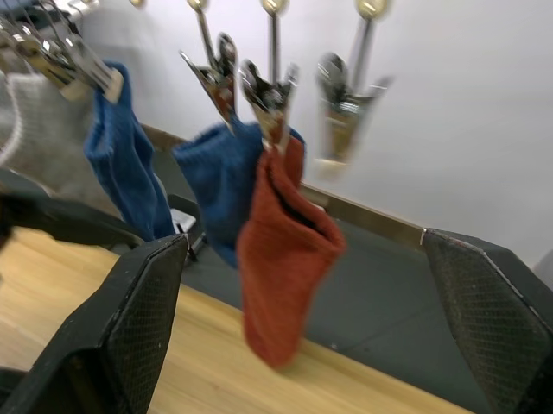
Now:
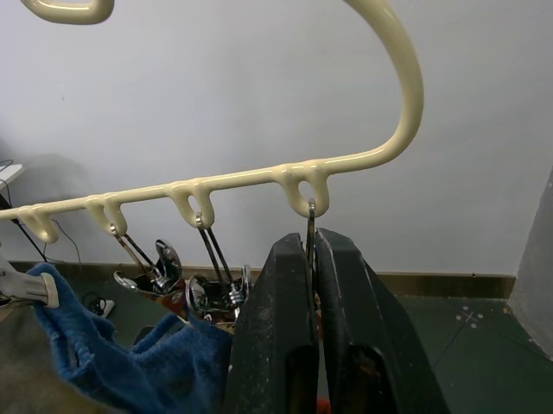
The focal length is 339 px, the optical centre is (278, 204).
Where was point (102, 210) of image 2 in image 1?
moved
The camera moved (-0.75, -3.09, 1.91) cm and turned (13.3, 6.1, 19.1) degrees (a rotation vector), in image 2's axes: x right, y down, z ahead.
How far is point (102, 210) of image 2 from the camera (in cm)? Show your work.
Match in image 1: it moved, so can't triangulate
Estimated depth: about 19.4 cm
